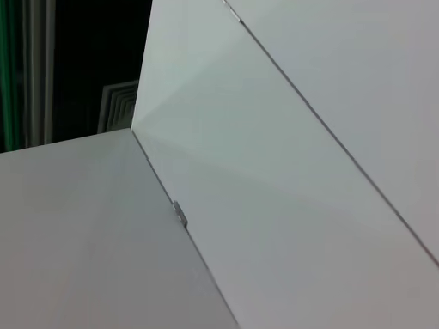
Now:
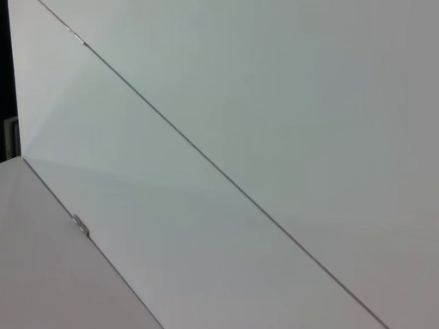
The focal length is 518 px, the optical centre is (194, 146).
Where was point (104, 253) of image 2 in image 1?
[199, 250]
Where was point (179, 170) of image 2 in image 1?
[324, 184]
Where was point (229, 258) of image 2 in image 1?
[365, 299]
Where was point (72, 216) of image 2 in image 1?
[172, 202]
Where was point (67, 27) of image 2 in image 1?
[223, 0]
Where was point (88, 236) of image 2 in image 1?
[185, 227]
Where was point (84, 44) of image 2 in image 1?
[240, 21]
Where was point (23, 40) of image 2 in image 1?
[166, 8]
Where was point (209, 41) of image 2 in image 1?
[418, 39]
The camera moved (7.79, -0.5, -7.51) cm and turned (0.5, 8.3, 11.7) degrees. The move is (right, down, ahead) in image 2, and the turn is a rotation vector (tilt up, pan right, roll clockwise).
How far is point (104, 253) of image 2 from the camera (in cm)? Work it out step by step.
In image 1: (199, 250)
Lens distortion: small
Corrected for the turn = (199, 250) rotated by (-0.5, -8.3, -11.7) degrees = (146, 260)
Parallax in x = 146 − 104 = 42 px
Pixels from centre = 146 − 194 = -48 px
Depth = (focal length × move right − pixels from centre × move ahead) / parallax = (518 × 7.79 − (-48) × (-7.51)) / 42 = (4035.22 − 360.48) / 42 = 3674.74 / 42 = 87.5 cm
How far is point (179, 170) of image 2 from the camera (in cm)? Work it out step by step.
In image 1: (324, 184)
Lens distortion: small
Corrected for the turn = (324, 184) rotated by (-0.5, -8.3, -11.7) degrees = (252, 169)
Parallax in x = 252 − 179 = 73 px
Pixels from centre = 252 − 194 = 58 px
Depth = (focal length × move right − pixels from centre × move ahead) / parallax = (518 × 7.79 − 58 × (-7.51)) / 73 = (4035.22 − (-435.58)) / 73 = 4470.8 / 73 = 61.2 cm
